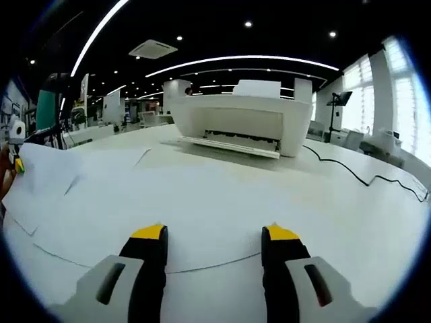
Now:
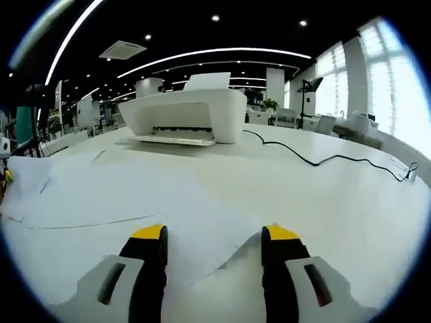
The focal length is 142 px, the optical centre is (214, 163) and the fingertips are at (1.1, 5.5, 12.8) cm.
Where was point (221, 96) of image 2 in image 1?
[295, 107]
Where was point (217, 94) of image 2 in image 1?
[289, 104]
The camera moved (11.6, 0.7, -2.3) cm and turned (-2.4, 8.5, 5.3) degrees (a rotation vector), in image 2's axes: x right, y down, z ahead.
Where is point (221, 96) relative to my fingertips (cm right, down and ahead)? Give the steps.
Match in image 1: (295, 107)
Lens distortion: too large to triangulate
Estimated depth ≈ 29.3 cm
Right of the camera ≈ 1.5 cm
Down from the camera ≈ -15.0 cm
From the fingertips = (right, down, depth) - fingertips = (1.5, -15.0, 29.3) - (1.1, 5.5, 12.8) = (0.4, -20.5, 16.5) cm
Between the fingers? no
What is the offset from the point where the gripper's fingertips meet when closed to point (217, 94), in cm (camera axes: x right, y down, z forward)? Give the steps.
Match in image 1: (289, 104)
Lens distortion: too large to triangulate
Estimated depth ≈ 29.3 cm
Right of the camera ≈ 0.6 cm
Down from the camera ≈ -15.5 cm
From the fingertips = (right, down, depth) - fingertips = (0.6, -15.5, 29.3) - (1.1, 5.5, 12.8) = (-0.5, -21.0, 16.5) cm
Between the fingers? no
